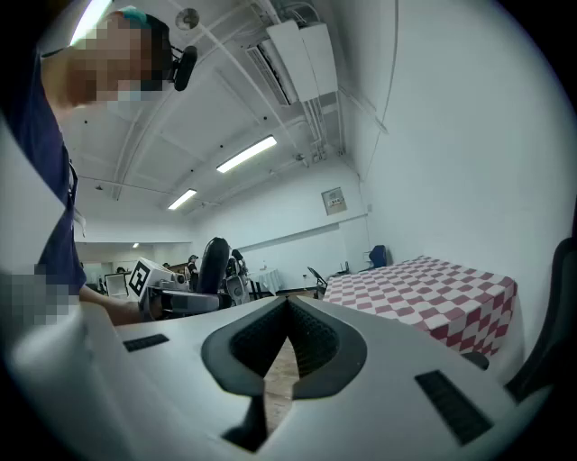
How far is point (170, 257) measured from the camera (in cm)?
411.4

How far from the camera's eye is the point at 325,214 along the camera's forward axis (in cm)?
300.0

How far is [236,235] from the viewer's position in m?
3.824

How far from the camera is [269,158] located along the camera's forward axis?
2979 mm

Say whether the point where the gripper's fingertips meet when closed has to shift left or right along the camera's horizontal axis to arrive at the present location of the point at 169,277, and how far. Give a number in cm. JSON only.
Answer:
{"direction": "left", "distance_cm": 21.6}

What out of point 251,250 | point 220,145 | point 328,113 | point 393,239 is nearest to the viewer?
point 393,239

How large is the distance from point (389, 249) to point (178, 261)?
275.26 inches

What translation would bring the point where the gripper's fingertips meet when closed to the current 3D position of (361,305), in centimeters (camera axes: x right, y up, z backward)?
(41.6, -37.9, -55.1)

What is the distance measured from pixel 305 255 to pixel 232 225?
231.1 cm

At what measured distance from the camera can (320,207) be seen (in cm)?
304.1

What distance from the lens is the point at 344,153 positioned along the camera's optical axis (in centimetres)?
285.2

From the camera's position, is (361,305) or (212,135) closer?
(361,305)

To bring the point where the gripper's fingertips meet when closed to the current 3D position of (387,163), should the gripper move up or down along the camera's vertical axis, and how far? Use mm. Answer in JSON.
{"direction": "up", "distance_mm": 820}

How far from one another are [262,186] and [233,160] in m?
1.482

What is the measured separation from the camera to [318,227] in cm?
304.2

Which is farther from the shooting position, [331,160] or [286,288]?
[286,288]

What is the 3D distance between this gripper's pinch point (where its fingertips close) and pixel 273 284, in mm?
2952

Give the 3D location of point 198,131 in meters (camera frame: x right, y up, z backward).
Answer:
(-1.592, 1.748, -1.849)

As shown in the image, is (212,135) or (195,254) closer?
(212,135)

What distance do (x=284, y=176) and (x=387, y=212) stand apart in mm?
2506

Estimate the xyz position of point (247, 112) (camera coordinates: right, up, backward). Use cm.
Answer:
(-66.0, 188.9, -174.6)

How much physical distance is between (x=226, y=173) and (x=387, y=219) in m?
3.584

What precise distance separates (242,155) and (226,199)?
229.4cm

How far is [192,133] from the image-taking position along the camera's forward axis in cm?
184.8

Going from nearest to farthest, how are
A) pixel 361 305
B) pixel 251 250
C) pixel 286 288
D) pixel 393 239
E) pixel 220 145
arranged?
pixel 361 305 → pixel 393 239 → pixel 220 145 → pixel 286 288 → pixel 251 250

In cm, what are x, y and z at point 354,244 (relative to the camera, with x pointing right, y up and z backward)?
(142.0, -32.8, -274.7)

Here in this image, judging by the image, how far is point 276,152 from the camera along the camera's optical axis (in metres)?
2.848
